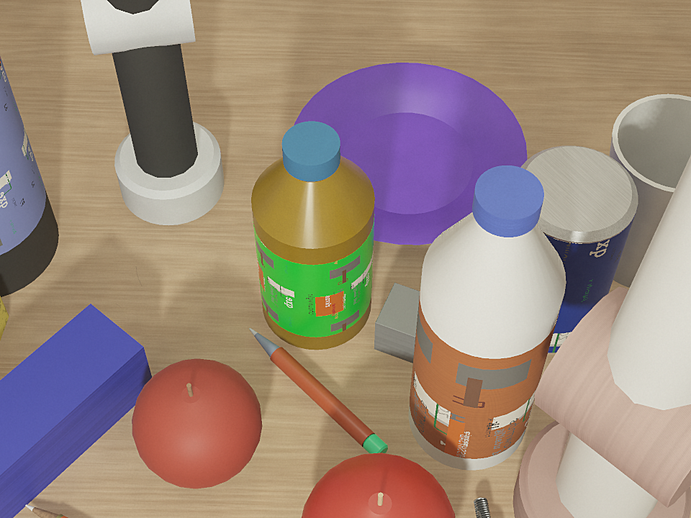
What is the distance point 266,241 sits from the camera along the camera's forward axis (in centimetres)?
62.8

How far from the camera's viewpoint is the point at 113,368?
640mm

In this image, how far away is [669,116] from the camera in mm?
680

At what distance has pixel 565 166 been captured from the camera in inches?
24.63

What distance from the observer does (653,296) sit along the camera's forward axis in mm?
464

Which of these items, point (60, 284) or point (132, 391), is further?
point (60, 284)

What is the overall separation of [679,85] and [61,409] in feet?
1.589

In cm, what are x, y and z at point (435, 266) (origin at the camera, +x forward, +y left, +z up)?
(54.5, -4.2, -0.4)

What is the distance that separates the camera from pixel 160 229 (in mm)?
753

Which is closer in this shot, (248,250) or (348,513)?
(348,513)

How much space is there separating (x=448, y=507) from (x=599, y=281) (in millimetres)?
154

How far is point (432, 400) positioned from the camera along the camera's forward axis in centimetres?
61.0

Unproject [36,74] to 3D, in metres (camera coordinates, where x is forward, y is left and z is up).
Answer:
(0.832, 0.222, 0.132)

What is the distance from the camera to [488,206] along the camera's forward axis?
19.63 inches

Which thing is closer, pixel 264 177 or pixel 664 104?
pixel 264 177

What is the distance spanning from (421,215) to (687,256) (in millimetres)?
325

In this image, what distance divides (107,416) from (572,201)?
11.25 inches
